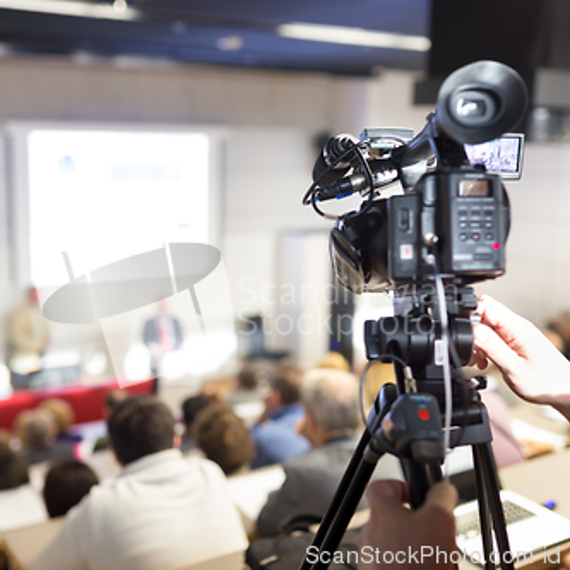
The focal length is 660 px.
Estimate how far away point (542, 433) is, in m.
2.947
